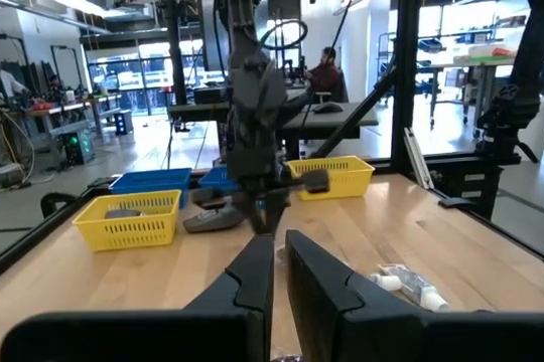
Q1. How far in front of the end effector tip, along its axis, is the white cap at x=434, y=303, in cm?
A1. Around 16 cm to go.

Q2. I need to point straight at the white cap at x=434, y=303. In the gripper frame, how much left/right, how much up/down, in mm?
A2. It's 175 mm to the right and 162 mm down in the gripper's frame.

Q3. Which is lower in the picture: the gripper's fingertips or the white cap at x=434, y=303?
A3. In the picture, the white cap at x=434, y=303 appears lower than the gripper's fingertips.

